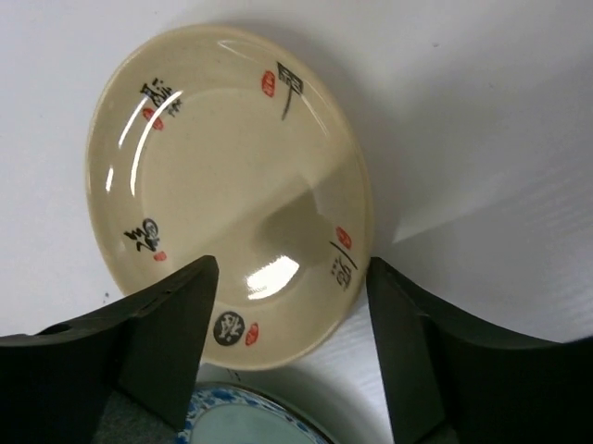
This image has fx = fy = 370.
(1) Give me the range from the camera to the blue-and-white plate at 255,421.
Solution: 19.3 centimetres
(2) i need the depth for the point at 203,420
Solution: 21.0 centimetres
(3) How far away from the viewer does the point at 397,250 sit?
Solution: 14.4 centimetres
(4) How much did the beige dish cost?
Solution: I can't tell from the photo.
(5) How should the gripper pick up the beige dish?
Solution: Grip it gently by the rim, since it looks breakable.
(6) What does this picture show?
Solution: A beige plate with dark characters and red marks around its rim sits on a white surface, with part of a blue-patterned dish below it and two black gripper fingers in front.
